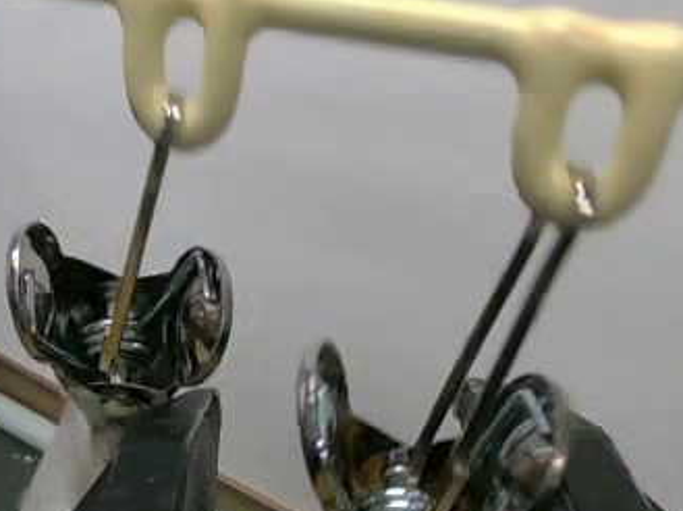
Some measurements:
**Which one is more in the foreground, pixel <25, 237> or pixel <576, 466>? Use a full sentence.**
Between pixel <25, 237> and pixel <576, 466>, the one more in the foreground is pixel <576, 466>.

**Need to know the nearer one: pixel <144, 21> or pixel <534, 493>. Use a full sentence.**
Between pixel <144, 21> and pixel <534, 493>, the one closer to the camera is pixel <534, 493>.

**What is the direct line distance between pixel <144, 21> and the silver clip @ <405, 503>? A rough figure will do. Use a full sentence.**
The distance separating pixel <144, 21> and the silver clip @ <405, 503> is roughly 6 cm.

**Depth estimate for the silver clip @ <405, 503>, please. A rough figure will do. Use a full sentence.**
The silver clip @ <405, 503> is at a depth of 8 cm.

